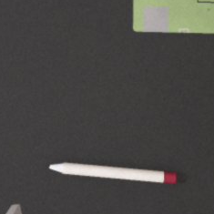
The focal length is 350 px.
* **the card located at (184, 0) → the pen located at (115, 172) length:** 6.1 inches
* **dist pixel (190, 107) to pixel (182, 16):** 3.0 inches
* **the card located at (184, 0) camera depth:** 11.5 inches
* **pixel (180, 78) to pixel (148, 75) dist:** 1.1 inches
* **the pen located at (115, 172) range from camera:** 11.4 inches
